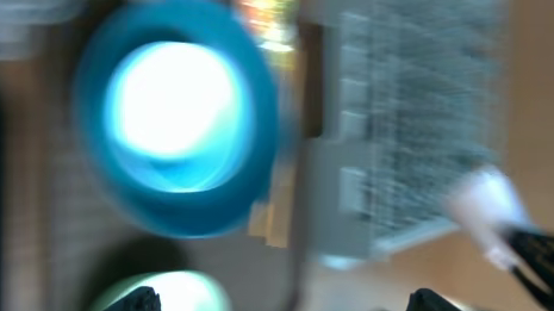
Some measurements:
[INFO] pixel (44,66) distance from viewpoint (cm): 28.6
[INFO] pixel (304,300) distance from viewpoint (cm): 50.2
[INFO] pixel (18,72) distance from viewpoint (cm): 27.4
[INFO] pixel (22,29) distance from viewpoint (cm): 26.9
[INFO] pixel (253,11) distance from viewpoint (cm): 42.1
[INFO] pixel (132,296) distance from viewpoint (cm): 8.6
